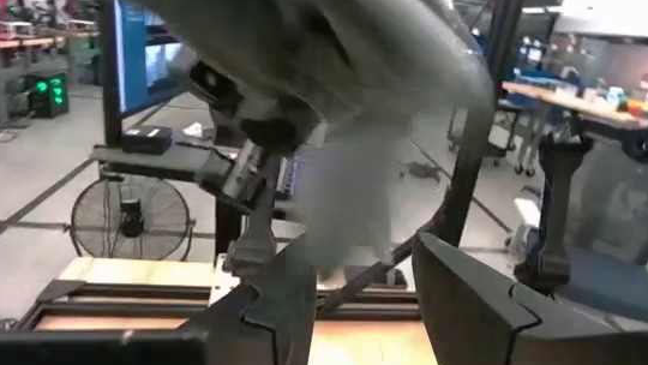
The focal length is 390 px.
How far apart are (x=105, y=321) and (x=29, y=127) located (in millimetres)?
4344

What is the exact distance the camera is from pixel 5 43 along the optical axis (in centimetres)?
378.0

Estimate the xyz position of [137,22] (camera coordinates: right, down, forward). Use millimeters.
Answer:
(-476, -409, 984)

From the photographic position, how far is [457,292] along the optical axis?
0.253 ft

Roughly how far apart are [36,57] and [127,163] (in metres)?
4.419

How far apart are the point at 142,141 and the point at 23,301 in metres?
1.352

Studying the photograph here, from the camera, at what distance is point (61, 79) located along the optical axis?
4387 millimetres

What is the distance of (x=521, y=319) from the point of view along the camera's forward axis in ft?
0.199

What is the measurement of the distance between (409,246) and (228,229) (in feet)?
1.891

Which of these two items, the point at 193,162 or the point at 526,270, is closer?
the point at 526,270

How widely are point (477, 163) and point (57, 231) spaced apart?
260.3 centimetres

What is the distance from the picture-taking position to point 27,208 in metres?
2.610

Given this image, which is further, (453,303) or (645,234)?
(645,234)

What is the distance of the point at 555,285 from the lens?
0.813m

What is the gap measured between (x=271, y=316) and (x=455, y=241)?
73.4 centimetres

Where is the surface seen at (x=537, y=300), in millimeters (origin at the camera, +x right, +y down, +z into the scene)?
(37, 21, 67)

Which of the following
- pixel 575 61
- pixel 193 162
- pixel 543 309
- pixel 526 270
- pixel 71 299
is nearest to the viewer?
pixel 543 309

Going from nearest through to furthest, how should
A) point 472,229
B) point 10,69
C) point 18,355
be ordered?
point 18,355
point 472,229
point 10,69

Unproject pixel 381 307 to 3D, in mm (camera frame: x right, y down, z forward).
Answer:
(120, 262, 814)

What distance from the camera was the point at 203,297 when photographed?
0.778 metres

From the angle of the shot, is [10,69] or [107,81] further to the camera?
[10,69]

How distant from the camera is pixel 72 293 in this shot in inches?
28.63

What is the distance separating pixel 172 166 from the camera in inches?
41.95
